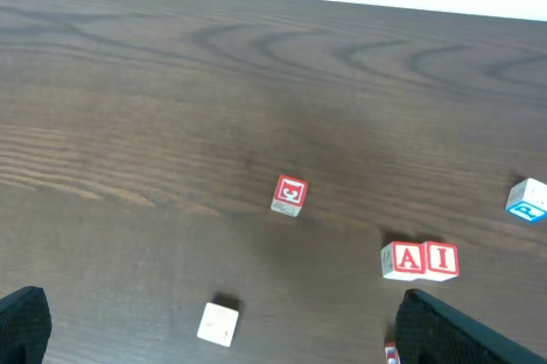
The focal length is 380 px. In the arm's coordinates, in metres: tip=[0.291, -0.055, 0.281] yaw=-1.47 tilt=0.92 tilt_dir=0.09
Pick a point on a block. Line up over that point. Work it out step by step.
Block: pixel (532, 201)
Going straight down, the gripper lands at: (213, 348)
Offset right in the image ≈ 0.327 m
Offset up in the image ≈ 0.138 m
Image right, in the arm's axes = (cos(yaw), sin(yaw)) = (cos(-1.47), sin(-1.47)) = (0.101, -0.995)
Image up, in the arm's axes = (-sin(yaw), cos(yaw)) = (0.995, 0.101)
Move = offset right · image right + offset up · image up = 0.327 · (0.101, -0.995) + 0.138 · (0.995, 0.101) = (0.170, -0.311) m
Goal = tip + move = (0.291, -0.055) + (0.170, -0.311) = (0.461, -0.366) m
Distance to move = √(0.170² + (-0.311)²) = 0.354 m
Already lined up (within 0.02 m)? 0.354 ≥ 0.02, so no
